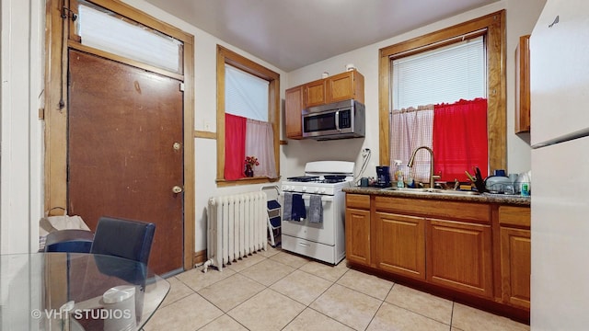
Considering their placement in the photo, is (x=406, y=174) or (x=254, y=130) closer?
(x=406, y=174)

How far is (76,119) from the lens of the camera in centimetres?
168

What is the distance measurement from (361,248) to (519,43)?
2266mm

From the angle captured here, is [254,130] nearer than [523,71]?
No

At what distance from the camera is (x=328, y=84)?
2.86m

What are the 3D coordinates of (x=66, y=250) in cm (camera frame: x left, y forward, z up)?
(130, 125, -49)

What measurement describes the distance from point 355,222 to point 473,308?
1097 millimetres

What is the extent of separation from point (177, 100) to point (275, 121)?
4.95ft

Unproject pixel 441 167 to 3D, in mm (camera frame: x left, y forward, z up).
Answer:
(-1573, 2336, -25)

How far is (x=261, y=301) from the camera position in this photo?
1.81 m

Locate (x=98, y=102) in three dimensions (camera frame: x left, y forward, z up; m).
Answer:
(1.61, 1.79, 0.52)

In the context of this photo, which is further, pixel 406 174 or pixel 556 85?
pixel 406 174

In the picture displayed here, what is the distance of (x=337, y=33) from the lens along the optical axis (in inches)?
100

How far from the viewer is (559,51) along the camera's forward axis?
595 mm

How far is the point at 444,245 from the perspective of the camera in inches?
71.7

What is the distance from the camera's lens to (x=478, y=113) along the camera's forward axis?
7.14ft

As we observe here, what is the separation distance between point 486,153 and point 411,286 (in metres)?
1.48

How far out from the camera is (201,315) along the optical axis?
1.63 metres

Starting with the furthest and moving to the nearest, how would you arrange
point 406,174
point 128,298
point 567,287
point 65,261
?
point 406,174, point 65,261, point 128,298, point 567,287

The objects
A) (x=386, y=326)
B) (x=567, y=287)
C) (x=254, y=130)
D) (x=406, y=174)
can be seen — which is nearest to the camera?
(x=567, y=287)

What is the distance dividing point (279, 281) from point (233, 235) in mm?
728

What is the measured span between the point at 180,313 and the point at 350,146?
2.53 metres

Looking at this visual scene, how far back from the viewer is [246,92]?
3.13m
